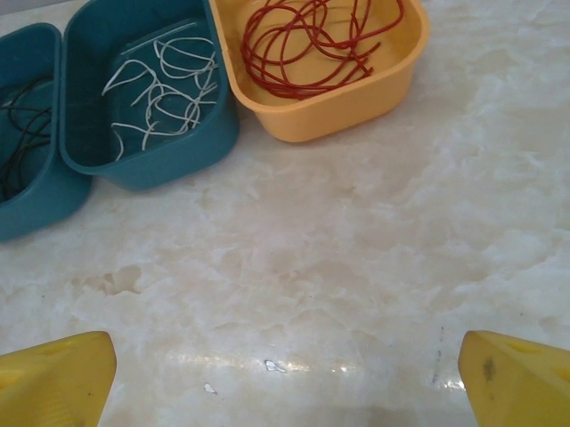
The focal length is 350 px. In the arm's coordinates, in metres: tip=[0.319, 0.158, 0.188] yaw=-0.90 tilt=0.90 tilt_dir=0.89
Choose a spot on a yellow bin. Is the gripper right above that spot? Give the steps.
Yellow bin: at (294, 120)
Where the gripper would land: (350, 365)
Gap right in the picture ~ -0.026 m
Gap up in the picture ~ 0.180 m
Picture right, in the arm's axes = (cos(yaw), sin(yaw)) = (cos(-0.90), sin(-0.90)) = (0.622, -0.783)
Picture up, in the arm's axes = (-sin(yaw), cos(yaw)) = (0.783, 0.622)
Move = gap right * picture right + gap up * picture up = -0.026 * (0.622, -0.783) + 0.180 * (0.783, 0.622) = (0.125, 0.132) m
Target = tip + move = (0.319, 0.158) + (0.125, 0.132) = (0.444, 0.290) m
Distance to move = sqrt(0.125**2 + 0.132**2) = 0.182 m
Lined up (within 0.02 m)? 0.182 >= 0.02, so no
